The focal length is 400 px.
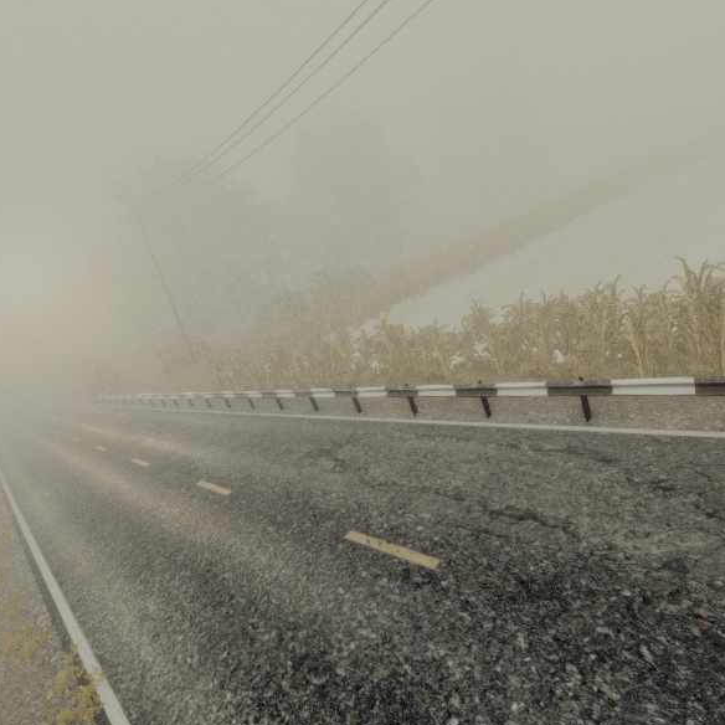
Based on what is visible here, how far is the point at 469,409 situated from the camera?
31.5ft

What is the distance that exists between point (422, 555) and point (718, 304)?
6570 millimetres

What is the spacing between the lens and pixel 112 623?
6.70 m

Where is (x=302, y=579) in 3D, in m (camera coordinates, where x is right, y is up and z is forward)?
(-0.94, -3.34, 5.99)

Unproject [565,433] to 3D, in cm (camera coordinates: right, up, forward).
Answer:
(361, -129, 718)

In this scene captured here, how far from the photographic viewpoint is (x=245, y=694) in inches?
183

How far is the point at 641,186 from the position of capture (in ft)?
114

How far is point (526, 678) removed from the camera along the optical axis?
12.4 feet

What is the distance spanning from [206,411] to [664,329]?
16.4 metres

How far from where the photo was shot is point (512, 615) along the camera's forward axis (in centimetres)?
439

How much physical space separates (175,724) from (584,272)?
2149cm

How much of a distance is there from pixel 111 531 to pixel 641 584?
11.2m

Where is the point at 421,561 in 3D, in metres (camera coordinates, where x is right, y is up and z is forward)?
(0.81, -2.79, 5.50)

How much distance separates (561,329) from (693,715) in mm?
9125

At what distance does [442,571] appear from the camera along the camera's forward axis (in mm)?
5228

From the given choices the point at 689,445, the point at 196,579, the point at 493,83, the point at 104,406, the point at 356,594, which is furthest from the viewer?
the point at 493,83

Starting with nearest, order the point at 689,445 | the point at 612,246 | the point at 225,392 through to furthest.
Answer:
the point at 689,445 → the point at 225,392 → the point at 612,246

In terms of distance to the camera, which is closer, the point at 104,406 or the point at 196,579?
the point at 196,579

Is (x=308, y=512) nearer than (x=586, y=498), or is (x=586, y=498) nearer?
(x=586, y=498)

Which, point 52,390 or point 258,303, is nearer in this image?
point 258,303

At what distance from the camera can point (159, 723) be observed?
4725mm

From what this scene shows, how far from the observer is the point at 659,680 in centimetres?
344

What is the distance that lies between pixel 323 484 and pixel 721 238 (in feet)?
62.6
